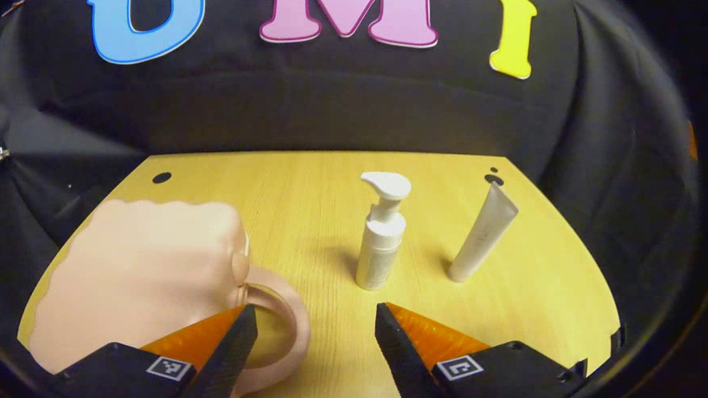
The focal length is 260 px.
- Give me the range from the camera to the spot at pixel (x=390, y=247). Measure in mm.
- 266 mm
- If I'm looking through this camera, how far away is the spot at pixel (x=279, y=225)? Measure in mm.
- 408 mm
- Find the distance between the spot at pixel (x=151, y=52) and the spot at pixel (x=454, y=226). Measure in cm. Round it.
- 72 cm
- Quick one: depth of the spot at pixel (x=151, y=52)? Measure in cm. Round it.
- 32 cm
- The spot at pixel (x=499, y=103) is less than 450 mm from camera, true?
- no
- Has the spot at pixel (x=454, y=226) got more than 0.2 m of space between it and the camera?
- yes
